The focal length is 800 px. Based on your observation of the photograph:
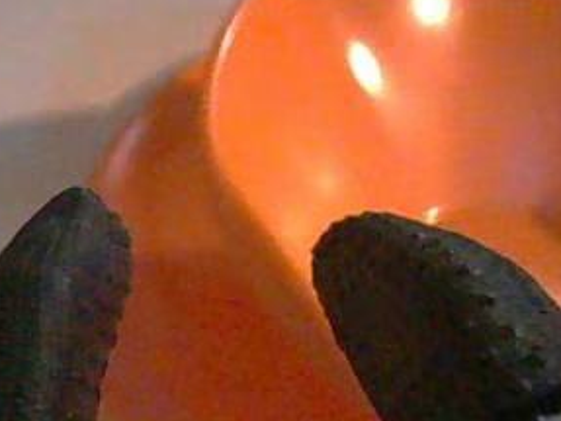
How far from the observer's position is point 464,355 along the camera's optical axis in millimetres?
75

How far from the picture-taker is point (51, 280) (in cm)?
7.6

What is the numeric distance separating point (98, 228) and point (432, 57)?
178 millimetres

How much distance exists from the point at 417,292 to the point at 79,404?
36 millimetres

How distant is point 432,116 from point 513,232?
0.137 ft

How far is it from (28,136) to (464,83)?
0.137 m

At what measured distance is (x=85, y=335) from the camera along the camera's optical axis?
79 mm

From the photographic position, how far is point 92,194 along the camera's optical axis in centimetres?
10.0

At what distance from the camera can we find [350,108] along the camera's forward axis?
0.231m

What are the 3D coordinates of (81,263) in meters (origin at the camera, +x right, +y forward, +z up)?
(-0.022, 0.085, -0.006)

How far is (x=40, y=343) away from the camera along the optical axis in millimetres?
69

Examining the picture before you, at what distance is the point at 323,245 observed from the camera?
0.111m

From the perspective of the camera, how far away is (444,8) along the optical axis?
0.817 feet

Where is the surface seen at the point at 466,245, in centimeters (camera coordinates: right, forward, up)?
(1.9, 8.7, -0.4)

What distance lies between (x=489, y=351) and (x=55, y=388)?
3.8cm

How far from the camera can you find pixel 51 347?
6.9 centimetres

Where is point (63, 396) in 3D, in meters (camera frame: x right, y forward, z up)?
(-0.019, 0.068, -0.016)
